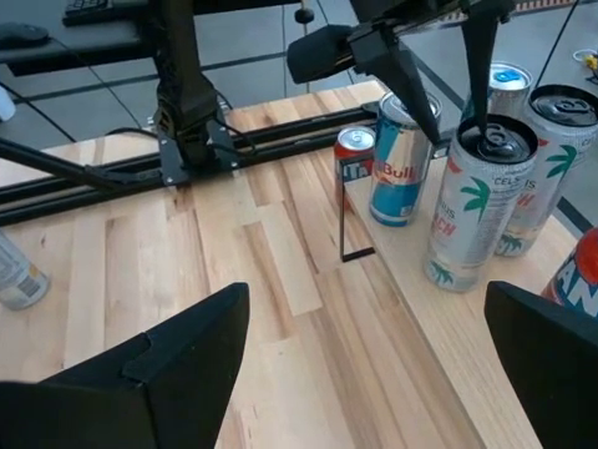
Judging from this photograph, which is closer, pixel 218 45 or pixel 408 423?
pixel 408 423

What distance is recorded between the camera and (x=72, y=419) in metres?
0.045

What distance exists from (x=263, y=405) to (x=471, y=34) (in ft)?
1.345

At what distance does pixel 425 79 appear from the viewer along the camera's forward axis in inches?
94.94

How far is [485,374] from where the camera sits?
1.014 ft

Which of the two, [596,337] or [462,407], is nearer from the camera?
[596,337]

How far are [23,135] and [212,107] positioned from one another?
2.089m

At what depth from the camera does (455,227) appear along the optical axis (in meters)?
0.303

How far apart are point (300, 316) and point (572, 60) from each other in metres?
2.845

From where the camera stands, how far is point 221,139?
0.722m

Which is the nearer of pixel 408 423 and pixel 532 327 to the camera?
pixel 532 327

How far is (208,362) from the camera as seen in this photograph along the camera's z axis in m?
0.079

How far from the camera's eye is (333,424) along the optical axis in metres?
0.430

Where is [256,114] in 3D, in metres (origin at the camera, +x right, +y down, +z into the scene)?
(-0.084, -0.220, 0.817)

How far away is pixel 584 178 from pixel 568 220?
1.030 feet

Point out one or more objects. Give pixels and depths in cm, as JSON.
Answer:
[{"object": "blue can", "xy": [394, 175], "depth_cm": 35.8}]

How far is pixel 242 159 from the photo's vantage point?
2.324ft

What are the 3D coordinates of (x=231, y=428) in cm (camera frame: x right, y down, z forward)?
(-7.2, 22.0, 43.9)
